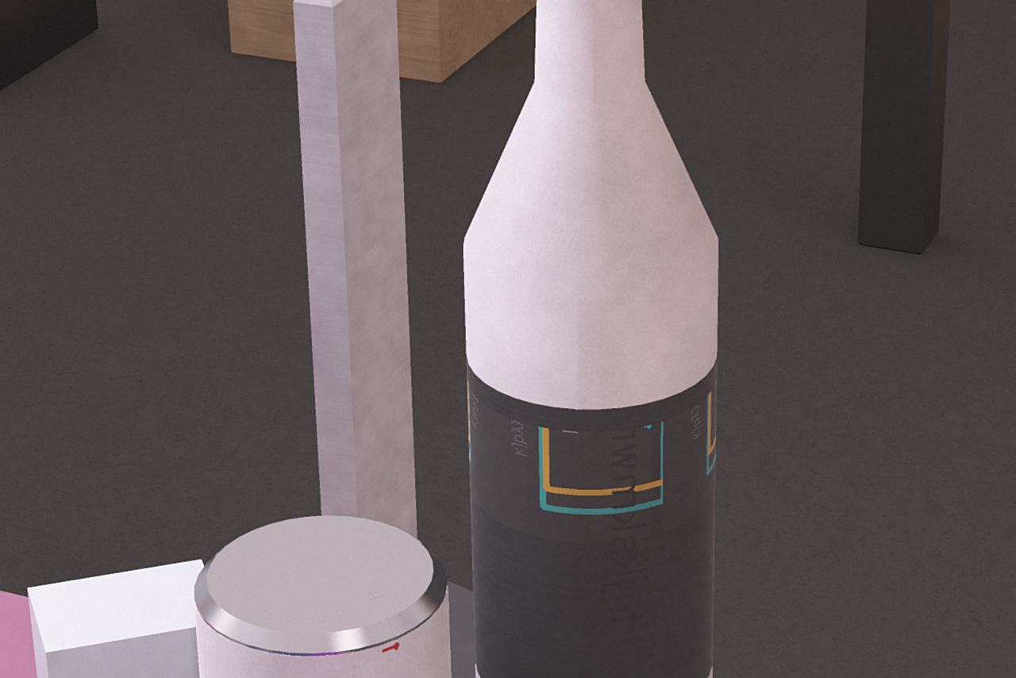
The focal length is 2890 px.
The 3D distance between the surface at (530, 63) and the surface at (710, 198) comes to 0.50 m.
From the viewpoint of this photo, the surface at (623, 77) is 0.82 m away.
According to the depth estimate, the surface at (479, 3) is 3.89 m from the camera.
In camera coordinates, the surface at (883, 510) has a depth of 2.80 m.
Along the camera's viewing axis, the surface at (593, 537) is 0.86 m out.
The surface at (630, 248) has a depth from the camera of 0.83 m.
